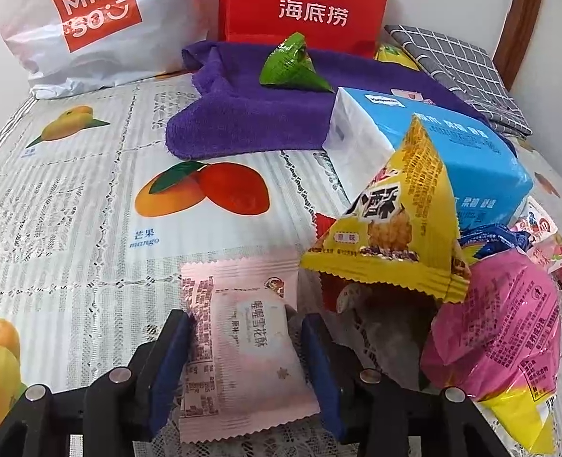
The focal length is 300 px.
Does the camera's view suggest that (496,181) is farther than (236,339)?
Yes

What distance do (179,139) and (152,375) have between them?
0.154 m

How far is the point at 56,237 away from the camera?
0.135 meters

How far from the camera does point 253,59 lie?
33.2cm

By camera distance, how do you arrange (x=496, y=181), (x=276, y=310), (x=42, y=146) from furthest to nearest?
(x=42, y=146) → (x=496, y=181) → (x=276, y=310)

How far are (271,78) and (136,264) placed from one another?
244mm

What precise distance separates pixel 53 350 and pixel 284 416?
0.105 m

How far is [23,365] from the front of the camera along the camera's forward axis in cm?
8.5

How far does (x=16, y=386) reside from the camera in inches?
3.01

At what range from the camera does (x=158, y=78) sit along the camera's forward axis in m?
0.308

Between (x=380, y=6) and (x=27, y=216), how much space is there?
1.582ft

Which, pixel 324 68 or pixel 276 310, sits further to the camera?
pixel 324 68

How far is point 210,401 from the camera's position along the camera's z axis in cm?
9.1

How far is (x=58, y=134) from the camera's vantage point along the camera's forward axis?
207 mm

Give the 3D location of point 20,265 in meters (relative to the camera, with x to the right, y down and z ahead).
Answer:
(-0.146, 0.019, 0.118)

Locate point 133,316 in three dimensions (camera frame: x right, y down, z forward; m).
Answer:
(-0.065, 0.039, 0.116)

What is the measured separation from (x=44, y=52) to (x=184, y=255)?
0.316 meters

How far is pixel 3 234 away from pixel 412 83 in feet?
1.656

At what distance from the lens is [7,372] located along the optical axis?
0.258ft

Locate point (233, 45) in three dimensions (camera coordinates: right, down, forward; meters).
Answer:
(-0.053, -0.233, 0.319)

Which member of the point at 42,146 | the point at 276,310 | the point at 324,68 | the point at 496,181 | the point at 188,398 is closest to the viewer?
the point at 188,398

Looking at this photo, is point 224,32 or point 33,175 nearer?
point 33,175

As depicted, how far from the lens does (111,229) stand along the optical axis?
14.6 centimetres
